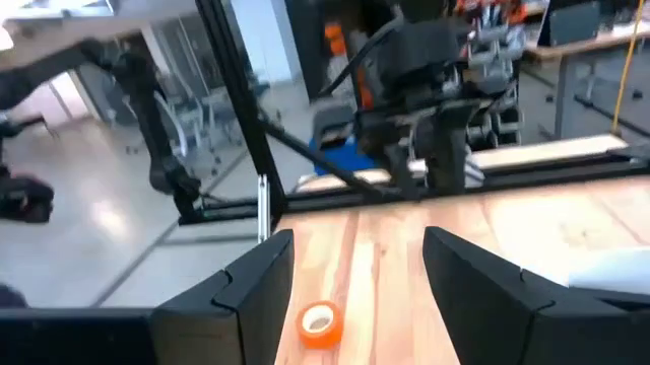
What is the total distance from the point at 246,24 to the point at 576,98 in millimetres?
4281

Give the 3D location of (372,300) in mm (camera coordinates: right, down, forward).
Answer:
(68, 171, 487)

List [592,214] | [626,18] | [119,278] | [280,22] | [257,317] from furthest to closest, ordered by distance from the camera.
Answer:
1. [280,22]
2. [119,278]
3. [626,18]
4. [592,214]
5. [257,317]

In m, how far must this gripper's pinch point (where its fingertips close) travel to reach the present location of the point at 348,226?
0.56

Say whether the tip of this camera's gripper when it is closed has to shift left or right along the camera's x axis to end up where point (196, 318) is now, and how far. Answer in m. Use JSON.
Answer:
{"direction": "left", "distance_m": 0.028}

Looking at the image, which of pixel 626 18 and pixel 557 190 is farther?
pixel 626 18

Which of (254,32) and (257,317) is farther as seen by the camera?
(254,32)

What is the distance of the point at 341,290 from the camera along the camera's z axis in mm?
518

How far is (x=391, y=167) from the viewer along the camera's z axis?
0.30 meters

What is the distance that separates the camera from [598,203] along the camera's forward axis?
21.82 inches

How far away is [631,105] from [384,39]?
3472 millimetres

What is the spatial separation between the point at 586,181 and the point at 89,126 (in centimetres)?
523.3

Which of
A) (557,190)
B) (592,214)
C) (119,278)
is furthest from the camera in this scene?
(119,278)

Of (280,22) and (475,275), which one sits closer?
(475,275)

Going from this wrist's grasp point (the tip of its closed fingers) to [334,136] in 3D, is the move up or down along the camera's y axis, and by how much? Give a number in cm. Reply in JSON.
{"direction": "up", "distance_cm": 6.5}

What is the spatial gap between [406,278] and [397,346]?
11.8 centimetres

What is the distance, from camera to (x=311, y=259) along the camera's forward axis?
60.3cm

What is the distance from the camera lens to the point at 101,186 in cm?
414.2

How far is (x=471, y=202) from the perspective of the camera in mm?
641

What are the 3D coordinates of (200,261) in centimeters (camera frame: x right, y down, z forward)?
(-85.4, 51.6, 222.8)

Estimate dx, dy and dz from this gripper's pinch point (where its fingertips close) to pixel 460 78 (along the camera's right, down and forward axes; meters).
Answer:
(0.111, -0.115, 0.188)

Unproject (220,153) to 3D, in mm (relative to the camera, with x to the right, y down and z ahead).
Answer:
(-1326, -397, 4134)

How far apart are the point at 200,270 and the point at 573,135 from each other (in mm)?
2840

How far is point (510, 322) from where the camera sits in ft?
0.21

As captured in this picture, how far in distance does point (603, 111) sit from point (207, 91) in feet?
13.87

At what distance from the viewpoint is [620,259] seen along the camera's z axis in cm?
36.2

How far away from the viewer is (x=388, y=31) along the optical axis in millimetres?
280
